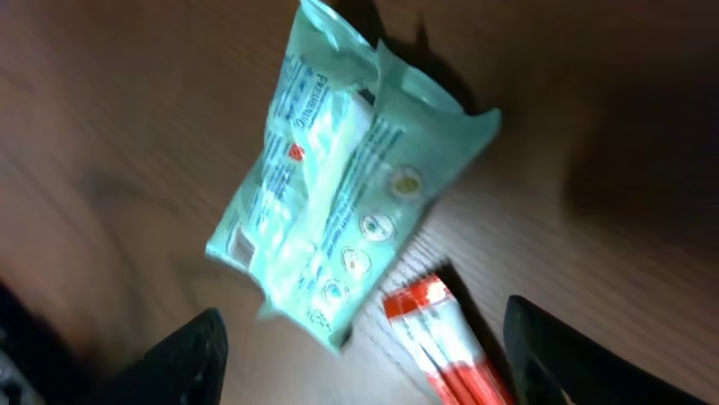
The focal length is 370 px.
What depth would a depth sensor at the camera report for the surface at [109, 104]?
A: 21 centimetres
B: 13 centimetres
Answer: A: 21 centimetres
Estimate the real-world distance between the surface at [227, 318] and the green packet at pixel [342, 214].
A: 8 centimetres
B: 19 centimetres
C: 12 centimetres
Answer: C: 12 centimetres
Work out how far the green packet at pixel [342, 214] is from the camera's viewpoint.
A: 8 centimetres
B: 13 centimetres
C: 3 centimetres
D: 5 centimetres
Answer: B: 13 centimetres
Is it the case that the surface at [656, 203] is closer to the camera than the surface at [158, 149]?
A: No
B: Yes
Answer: B: Yes
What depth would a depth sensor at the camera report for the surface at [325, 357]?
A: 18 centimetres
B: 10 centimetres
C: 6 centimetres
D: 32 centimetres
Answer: A: 18 centimetres
